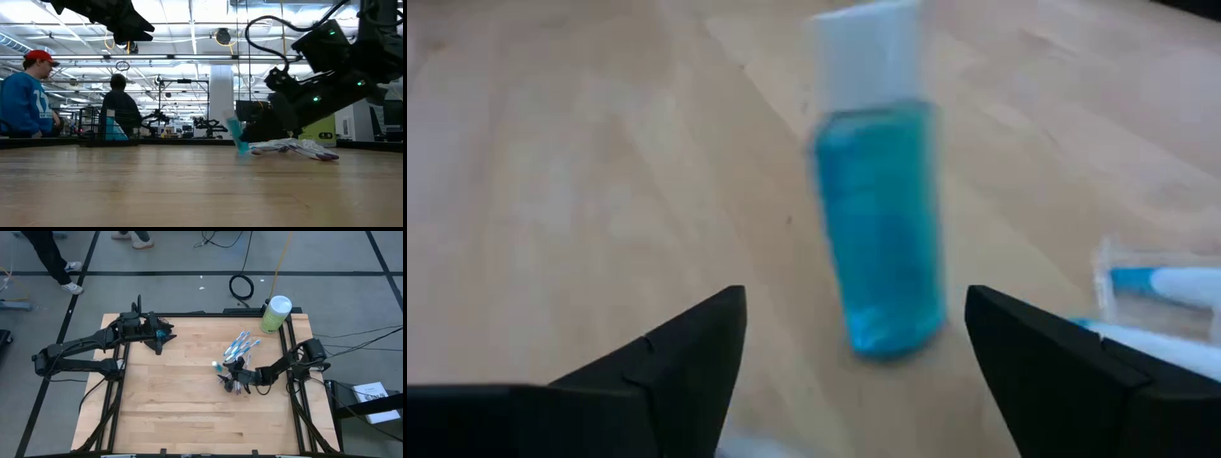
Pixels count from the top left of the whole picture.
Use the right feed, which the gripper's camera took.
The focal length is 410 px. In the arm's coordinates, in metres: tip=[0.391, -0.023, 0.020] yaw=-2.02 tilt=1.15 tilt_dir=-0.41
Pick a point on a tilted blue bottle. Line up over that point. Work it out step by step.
Tilted blue bottle: at (881, 254)
Where the gripper would land: (855, 329)
Gap right in the image ≈ 0.009 m
Gap up in the image ≈ 0.010 m
Image right, in the arm's axes = (cos(yaw), sin(yaw)) = (cos(-2.02), sin(-2.02)) = (-0.434, -0.901)
Image up, in the arm's axes = (-sin(yaw), cos(yaw)) = (0.901, -0.434)
Move = gap right * image right + gap up * image up = 0.009 * (-0.434, -0.901) + 0.010 * (0.901, -0.434) = (0.005, -0.012) m
Goal = tip + move = (0.391, -0.023) + (0.005, -0.012) = (0.396, -0.035) m
Length of the move = sqrt(0.005^2 + (-0.012)^2) = 0.013 m
Already lined up (within 0.02 m)? 0.013 < 0.02, so yes
